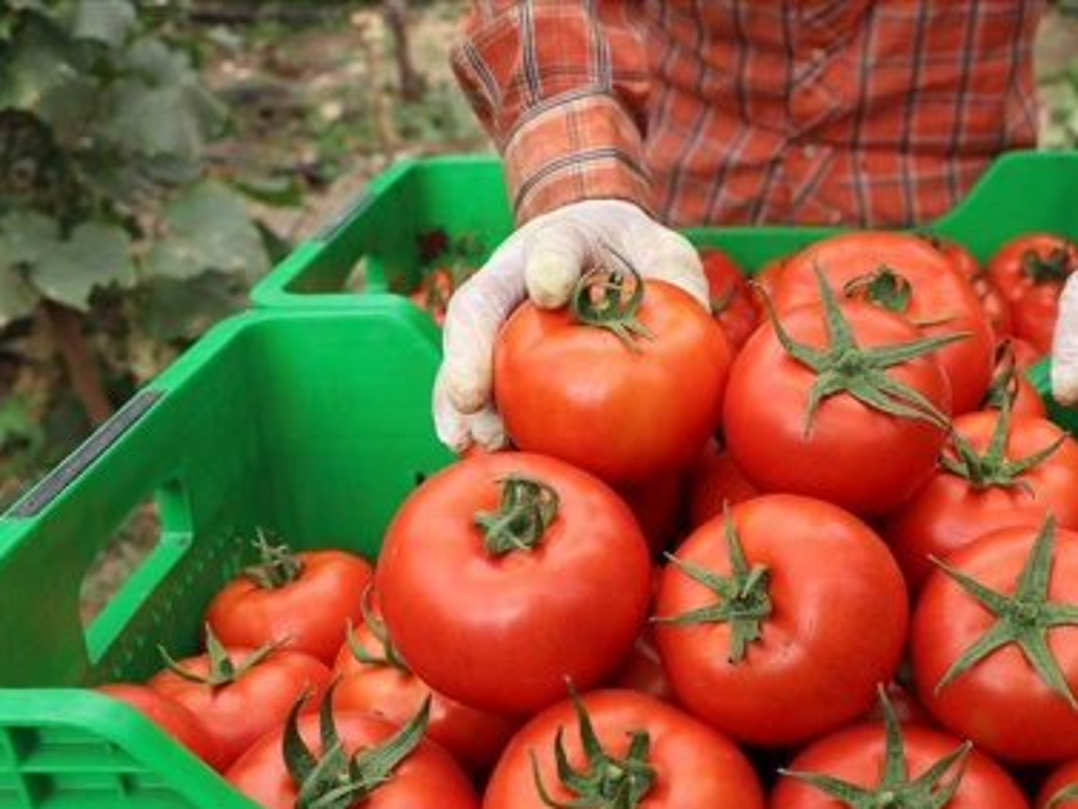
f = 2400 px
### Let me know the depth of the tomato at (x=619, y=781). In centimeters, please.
Close to 69.8 centimeters.

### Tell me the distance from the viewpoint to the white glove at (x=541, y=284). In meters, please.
Close to 0.806 meters.

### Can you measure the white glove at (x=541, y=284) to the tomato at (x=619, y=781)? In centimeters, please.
Best guess: 18.9 centimeters.

